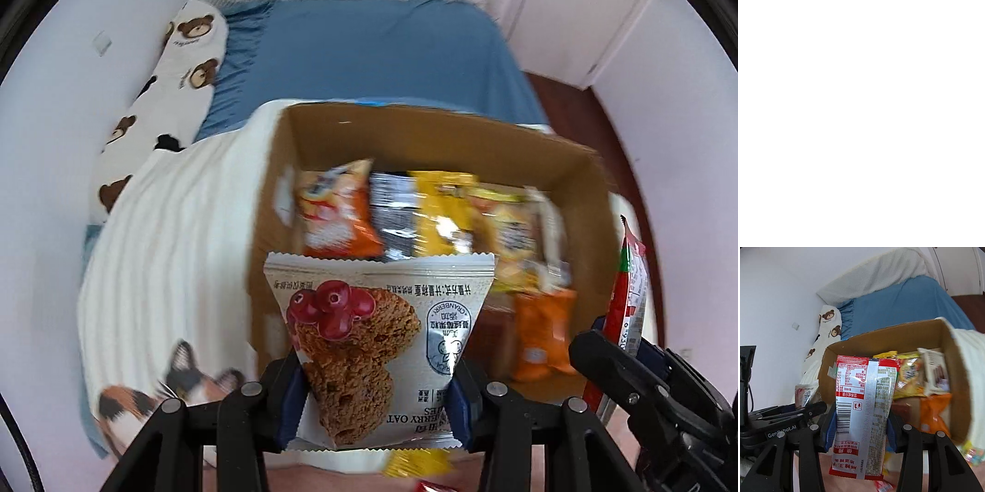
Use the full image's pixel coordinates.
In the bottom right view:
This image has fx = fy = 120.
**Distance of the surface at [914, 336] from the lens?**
10 inches.

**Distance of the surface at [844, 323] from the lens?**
47 inches.

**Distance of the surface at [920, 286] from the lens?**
31 inches.

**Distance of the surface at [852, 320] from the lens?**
45 inches.

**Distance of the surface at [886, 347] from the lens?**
12 inches.

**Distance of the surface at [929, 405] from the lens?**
8 inches.

